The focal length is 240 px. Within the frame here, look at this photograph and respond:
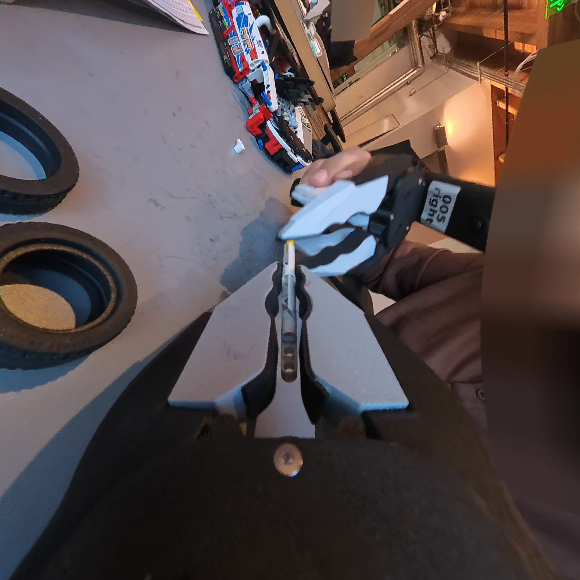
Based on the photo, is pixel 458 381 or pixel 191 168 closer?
pixel 191 168

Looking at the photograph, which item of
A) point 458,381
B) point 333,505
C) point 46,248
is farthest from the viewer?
point 458,381

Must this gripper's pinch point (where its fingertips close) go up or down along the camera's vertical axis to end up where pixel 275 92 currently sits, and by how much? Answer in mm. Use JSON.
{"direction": "up", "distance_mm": 230}

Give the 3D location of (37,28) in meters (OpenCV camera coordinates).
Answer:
(-0.121, -0.126, 0.117)

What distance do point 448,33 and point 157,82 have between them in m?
6.87

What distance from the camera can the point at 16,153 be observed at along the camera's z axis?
0.307 feet

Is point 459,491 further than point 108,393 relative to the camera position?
No

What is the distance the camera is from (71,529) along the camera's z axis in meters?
0.04

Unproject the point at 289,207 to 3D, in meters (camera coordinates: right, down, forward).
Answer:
(-0.001, -0.110, 0.327)

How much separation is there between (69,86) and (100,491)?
0.17 m

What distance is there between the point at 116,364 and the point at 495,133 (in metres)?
6.35

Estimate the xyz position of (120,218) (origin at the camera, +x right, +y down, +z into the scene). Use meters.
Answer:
(-0.084, -0.035, 0.121)

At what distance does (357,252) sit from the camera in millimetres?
206

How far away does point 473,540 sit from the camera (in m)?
0.04

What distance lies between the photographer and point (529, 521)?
0.689ft

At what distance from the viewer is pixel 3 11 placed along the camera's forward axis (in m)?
0.11

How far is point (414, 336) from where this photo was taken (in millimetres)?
340

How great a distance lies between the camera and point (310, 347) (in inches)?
3.17

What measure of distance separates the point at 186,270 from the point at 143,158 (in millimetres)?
72

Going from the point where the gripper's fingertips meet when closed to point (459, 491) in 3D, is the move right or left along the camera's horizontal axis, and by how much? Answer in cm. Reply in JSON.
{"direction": "right", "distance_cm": 3.4}

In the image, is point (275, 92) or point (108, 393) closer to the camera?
point (108, 393)

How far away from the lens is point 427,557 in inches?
1.52

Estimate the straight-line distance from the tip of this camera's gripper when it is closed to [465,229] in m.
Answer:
0.15

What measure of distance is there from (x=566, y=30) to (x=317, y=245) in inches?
181.18

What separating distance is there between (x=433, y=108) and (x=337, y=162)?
19.164 ft

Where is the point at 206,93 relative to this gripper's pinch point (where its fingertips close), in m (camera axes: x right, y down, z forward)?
(-0.082, -0.178, 0.087)

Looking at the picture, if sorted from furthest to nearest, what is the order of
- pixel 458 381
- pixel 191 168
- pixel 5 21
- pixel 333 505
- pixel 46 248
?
pixel 458 381 → pixel 191 168 → pixel 5 21 → pixel 46 248 → pixel 333 505
